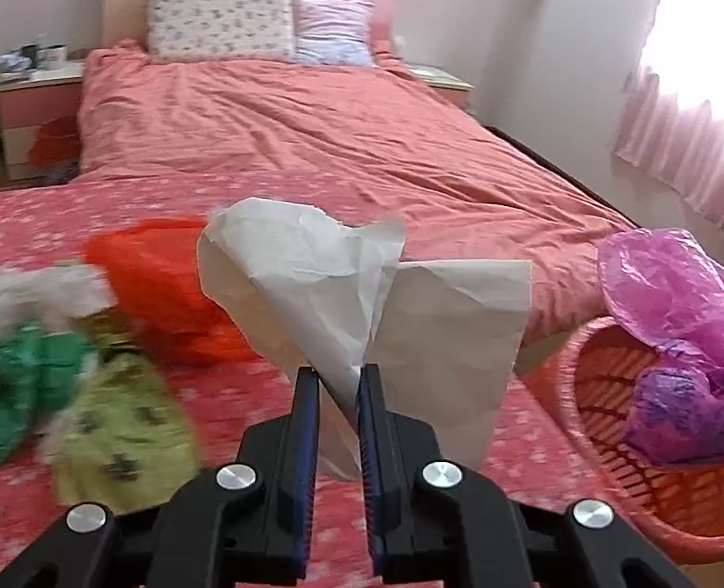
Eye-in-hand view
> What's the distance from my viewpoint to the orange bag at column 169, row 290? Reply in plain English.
Approximately 0.278 metres.
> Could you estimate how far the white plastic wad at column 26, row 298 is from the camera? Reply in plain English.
It's 0.234 metres away.
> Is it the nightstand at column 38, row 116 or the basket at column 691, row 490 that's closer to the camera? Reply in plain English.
The closer one is the basket.
